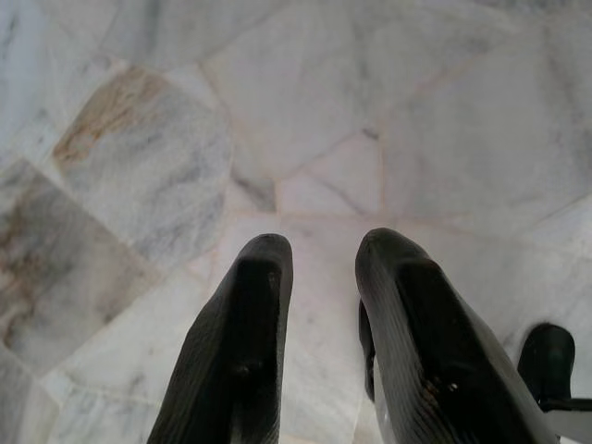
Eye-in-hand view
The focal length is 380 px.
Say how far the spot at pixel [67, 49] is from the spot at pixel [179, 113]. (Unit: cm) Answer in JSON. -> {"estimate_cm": 35.1}
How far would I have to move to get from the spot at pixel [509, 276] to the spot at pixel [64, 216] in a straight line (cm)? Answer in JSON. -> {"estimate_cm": 90.1}
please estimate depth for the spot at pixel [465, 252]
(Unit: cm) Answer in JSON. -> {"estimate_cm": 65.6}
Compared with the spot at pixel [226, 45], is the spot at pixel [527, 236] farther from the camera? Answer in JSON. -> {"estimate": false}
